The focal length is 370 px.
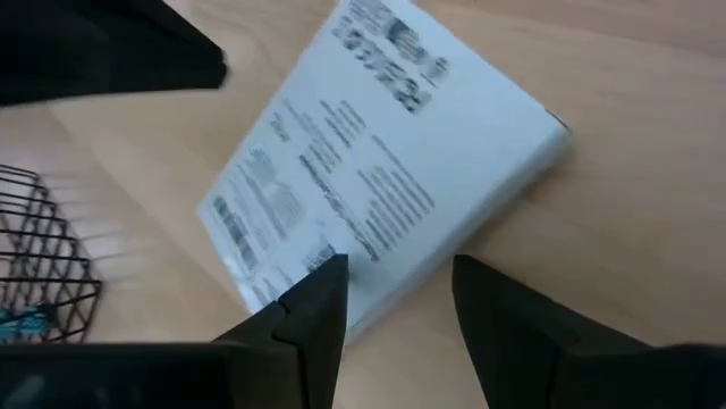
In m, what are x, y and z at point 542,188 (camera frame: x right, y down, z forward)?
(0.047, -0.005, 0.096)

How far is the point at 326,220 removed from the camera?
11.8 cm

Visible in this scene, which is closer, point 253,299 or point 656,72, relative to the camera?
point 656,72

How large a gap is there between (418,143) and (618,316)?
0.065 metres

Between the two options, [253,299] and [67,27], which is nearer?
[67,27]

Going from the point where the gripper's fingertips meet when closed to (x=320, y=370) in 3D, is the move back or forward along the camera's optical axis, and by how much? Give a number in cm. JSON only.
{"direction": "back", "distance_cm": 3.9}

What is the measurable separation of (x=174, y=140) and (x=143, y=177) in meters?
0.034

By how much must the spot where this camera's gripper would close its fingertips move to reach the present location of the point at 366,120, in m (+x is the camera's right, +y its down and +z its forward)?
(-0.010, -0.044, 0.002)

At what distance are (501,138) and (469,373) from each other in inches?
2.60

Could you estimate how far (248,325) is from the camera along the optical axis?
0.064 meters

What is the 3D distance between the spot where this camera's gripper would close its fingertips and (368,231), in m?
0.015

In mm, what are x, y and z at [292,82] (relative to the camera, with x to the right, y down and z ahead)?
(-26, -44, 131)

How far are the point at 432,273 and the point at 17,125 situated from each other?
406 mm

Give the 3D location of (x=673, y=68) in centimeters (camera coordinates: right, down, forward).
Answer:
(7.0, -3.1, 8.2)

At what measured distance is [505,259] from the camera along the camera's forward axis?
0.330 ft

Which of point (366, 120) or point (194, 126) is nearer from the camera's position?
point (366, 120)

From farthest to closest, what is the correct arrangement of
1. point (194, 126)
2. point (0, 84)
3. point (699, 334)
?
point (194, 126) > point (0, 84) > point (699, 334)

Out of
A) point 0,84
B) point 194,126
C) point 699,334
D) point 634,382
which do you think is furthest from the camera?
point 194,126

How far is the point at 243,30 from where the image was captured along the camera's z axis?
0.166 meters

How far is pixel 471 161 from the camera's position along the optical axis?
0.307 feet

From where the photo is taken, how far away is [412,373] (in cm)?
11.4

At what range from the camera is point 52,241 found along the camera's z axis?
274mm

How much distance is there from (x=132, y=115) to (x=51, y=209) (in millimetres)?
129

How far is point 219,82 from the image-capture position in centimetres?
13.8

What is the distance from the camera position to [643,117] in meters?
0.085

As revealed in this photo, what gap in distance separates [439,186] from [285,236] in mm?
58

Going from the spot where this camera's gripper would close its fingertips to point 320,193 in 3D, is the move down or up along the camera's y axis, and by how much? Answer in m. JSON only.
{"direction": "up", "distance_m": 0.023}
